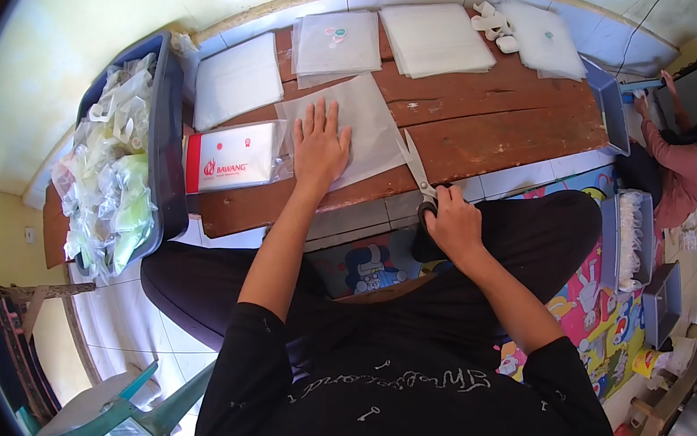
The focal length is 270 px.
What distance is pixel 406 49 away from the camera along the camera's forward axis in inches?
18.61

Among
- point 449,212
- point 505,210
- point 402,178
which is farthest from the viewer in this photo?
point 505,210

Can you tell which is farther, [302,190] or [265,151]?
[265,151]

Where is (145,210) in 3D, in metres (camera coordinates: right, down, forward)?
(-0.323, -0.010, 0.340)

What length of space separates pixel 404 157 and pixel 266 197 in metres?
0.260

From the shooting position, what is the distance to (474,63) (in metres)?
0.456

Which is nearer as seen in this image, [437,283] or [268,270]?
[268,270]

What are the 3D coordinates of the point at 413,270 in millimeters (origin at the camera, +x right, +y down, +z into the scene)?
(180, 148, 735)

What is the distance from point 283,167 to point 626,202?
3.583ft

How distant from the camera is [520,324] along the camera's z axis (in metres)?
0.324

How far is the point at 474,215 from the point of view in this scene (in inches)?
15.47

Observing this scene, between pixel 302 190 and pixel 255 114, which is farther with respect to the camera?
pixel 255 114

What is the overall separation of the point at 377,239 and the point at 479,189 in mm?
345

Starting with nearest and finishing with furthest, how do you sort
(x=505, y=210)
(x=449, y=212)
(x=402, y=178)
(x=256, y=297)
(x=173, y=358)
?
1. (x=256, y=297)
2. (x=449, y=212)
3. (x=402, y=178)
4. (x=505, y=210)
5. (x=173, y=358)

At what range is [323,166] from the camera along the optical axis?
435 mm

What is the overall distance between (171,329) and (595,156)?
1.764m

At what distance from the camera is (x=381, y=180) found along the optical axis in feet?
1.547

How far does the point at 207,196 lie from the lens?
0.492m

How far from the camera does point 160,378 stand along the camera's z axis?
813 millimetres

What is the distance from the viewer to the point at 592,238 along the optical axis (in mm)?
345

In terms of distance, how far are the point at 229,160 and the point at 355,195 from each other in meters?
0.257

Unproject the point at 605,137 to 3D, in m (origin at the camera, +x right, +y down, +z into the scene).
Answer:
(0.648, -0.208, 0.433)

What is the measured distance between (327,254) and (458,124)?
49.0 centimetres
